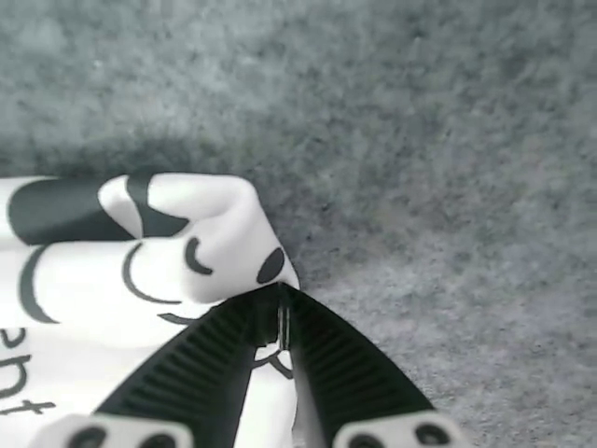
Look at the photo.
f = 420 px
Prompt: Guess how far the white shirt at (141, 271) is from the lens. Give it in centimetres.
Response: Looks like 9.7cm.

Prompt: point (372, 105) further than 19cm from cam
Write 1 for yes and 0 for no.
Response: 0

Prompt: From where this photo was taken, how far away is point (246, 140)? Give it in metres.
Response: Maybe 0.099m.

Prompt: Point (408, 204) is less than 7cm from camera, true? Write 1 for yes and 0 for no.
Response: 0

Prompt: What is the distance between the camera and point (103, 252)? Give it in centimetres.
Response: 9.9cm from the camera.

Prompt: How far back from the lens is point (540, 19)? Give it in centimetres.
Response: The depth is 8.3cm.

